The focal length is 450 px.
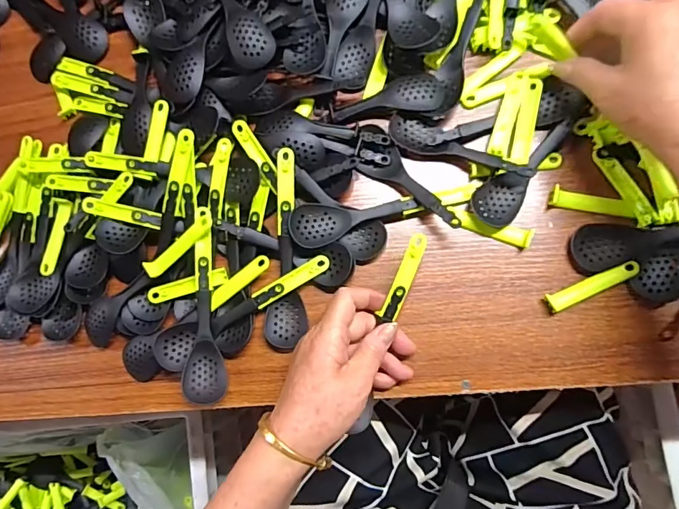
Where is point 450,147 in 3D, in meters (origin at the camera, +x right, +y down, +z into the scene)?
(0.097, -0.093, 0.424)

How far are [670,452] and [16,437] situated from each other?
0.905 metres

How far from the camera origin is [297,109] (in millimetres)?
445

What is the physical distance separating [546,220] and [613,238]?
0.177 feet

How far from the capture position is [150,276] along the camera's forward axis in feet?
1.311

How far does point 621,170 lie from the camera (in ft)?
1.348

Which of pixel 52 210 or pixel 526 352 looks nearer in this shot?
pixel 526 352

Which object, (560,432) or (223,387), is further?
(560,432)

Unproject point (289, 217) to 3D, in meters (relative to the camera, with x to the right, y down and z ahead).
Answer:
(-0.047, -0.030, 0.405)

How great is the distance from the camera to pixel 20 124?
0.470 meters

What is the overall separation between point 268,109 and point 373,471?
38.0 centimetres

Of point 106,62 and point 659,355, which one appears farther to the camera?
point 106,62

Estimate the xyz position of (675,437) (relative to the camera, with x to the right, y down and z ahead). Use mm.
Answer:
(396, 222, 552)

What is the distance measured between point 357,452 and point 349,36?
0.407 metres

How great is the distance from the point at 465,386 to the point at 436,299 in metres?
0.080

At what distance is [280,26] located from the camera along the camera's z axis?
438 millimetres

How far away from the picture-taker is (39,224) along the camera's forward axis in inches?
17.26

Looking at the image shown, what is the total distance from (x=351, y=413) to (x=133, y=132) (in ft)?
1.125

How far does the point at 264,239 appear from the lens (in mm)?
409

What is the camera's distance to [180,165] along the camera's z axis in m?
0.405

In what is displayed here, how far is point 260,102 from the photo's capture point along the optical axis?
1.478ft
